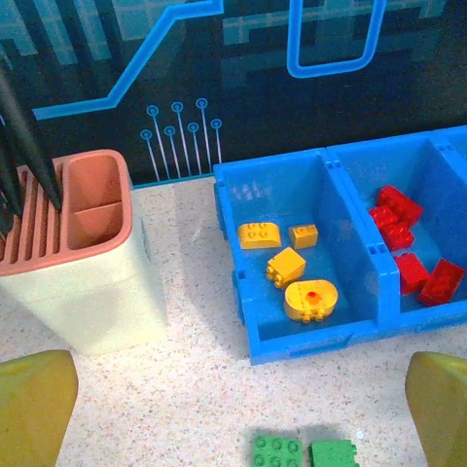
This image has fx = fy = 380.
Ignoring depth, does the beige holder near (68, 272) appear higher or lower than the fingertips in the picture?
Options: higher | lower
higher
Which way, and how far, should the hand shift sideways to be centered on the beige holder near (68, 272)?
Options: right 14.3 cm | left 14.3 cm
left 14.3 cm
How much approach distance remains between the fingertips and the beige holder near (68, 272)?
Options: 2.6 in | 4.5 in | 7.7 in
7.7 in
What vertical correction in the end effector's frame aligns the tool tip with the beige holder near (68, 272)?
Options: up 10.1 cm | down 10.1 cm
down 10.1 cm
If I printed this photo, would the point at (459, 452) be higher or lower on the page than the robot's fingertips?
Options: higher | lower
lower
